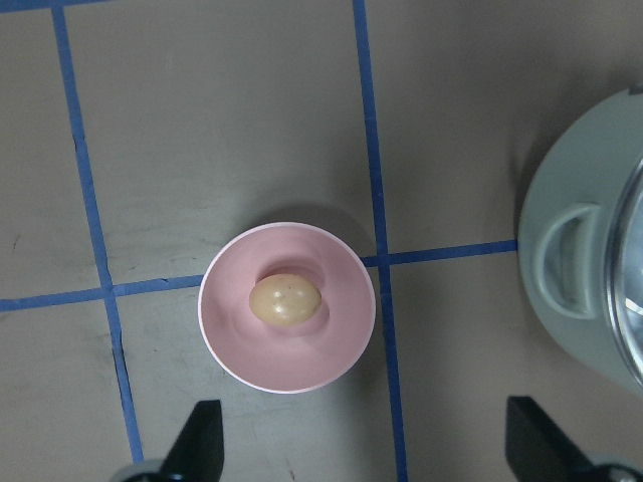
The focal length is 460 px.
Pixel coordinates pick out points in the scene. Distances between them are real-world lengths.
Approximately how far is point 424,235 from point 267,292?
0.15 m

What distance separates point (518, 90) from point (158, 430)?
0.44m

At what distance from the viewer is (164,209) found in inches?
15.55

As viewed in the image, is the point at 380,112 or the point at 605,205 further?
the point at 380,112

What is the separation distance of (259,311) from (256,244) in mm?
55

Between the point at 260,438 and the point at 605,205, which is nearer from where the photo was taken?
the point at 605,205

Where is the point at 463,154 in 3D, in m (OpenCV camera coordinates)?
(0.117, -0.073, 0.397)

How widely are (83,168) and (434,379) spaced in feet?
1.17

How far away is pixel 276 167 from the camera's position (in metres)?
0.39

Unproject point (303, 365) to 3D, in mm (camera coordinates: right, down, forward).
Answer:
(-18, 103, 384)

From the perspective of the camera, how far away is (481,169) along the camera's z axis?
39.9 cm

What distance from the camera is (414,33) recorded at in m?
0.38

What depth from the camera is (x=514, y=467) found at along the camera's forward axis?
0.14 meters

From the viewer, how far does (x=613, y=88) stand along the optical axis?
15.46 inches

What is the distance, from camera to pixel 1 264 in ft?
1.30

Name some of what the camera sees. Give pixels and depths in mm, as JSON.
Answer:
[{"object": "egg", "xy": [286, 301], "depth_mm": 360}]

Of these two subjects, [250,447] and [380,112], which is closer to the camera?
[380,112]

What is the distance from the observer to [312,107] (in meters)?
0.39
